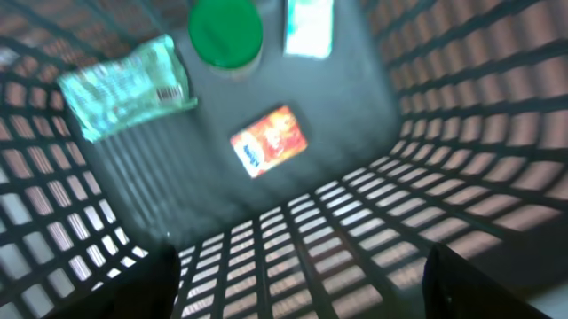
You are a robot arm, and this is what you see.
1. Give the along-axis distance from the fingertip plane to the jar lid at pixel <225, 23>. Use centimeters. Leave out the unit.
20.6
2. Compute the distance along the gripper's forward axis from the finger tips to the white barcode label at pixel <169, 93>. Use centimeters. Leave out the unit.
23.9
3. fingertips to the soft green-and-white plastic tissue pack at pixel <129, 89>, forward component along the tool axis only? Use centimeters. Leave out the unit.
23.3
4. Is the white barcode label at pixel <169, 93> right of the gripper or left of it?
left
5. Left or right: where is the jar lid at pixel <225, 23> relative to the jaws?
left
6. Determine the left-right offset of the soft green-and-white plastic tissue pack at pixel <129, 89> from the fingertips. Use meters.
left: 0.164
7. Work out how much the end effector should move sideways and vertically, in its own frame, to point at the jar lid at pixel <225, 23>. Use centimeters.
left: 5.1, then up: 6.9
